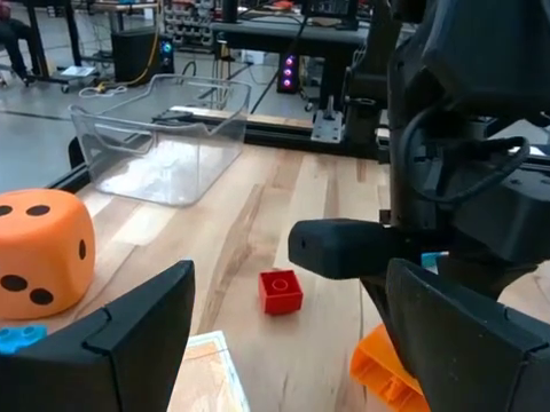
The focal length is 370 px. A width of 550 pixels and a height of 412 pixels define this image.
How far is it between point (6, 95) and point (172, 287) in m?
4.39

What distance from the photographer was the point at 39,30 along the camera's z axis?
354.5 centimetres

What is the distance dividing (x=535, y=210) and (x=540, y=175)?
0.128 feet

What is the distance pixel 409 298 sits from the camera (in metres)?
0.10

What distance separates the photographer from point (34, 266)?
26.3cm

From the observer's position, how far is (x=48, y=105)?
3301 mm

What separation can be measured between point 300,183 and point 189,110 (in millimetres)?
297

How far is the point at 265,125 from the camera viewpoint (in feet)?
2.25

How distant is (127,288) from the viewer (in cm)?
32.7

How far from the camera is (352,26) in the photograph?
1.10m

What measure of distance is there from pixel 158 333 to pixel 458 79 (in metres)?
0.14

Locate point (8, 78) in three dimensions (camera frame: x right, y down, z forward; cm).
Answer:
(-289.7, -138.9, 390.4)

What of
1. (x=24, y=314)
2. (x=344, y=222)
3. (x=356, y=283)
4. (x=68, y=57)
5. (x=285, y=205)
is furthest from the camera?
(x=68, y=57)

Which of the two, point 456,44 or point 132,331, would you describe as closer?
point 132,331

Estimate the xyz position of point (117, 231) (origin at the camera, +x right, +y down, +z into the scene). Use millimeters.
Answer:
(-173, 28, 401)

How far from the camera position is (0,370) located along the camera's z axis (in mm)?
36

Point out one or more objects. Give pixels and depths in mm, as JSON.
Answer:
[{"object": "small red brick", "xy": [281, 290], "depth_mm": 310}]

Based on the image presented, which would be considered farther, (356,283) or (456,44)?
(356,283)
